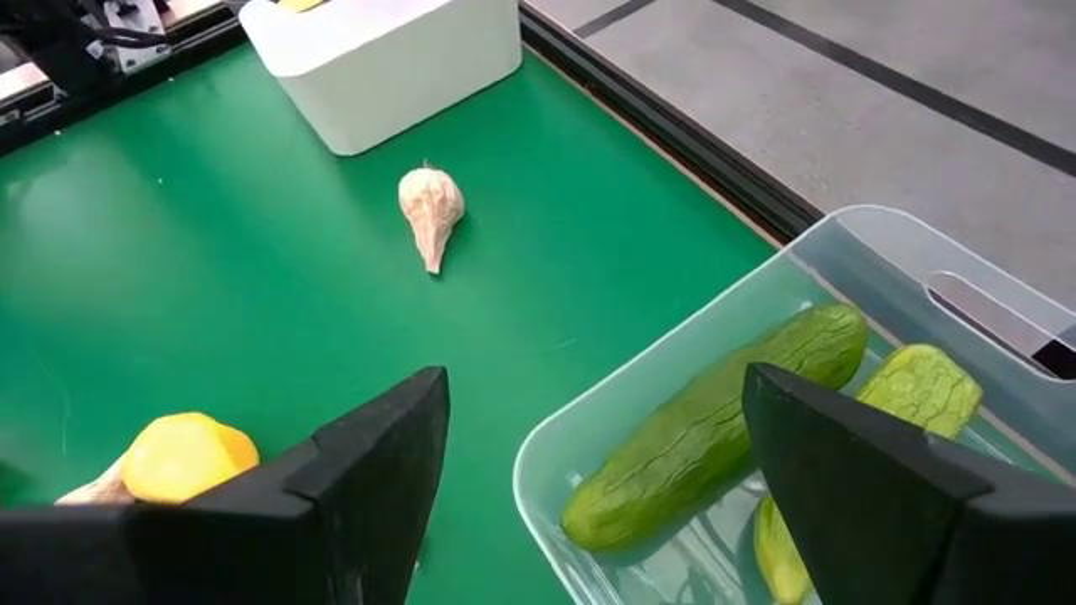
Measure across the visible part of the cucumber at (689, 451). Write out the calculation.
Actual size ≈ 15.9 cm
Endpoints: (583, 548), (850, 306)
Size in the image = √((850 - 583)² + (548 - 306)²) = 360 px
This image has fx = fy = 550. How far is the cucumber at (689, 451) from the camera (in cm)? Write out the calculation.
Depth = focal length × actual size / size in the image = 550 × 15.9 / 360 = 24.3 cm
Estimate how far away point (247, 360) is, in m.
0.344
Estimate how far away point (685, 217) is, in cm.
34.7
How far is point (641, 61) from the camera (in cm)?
176.7
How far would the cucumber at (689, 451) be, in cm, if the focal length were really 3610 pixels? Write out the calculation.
Depth = focal length × actual size / size in the image = 3610 × 15.9 / 360 = 159.4 cm
